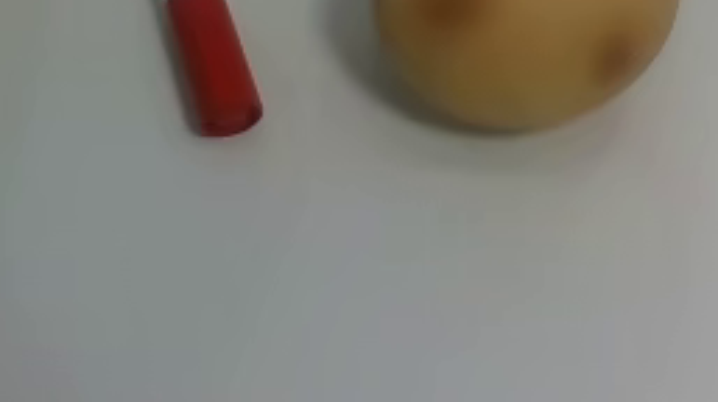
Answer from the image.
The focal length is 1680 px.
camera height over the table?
approx. 36.5 cm
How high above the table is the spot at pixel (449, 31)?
approx. 4.1 cm
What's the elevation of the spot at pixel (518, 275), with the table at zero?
approx. 0.0 cm
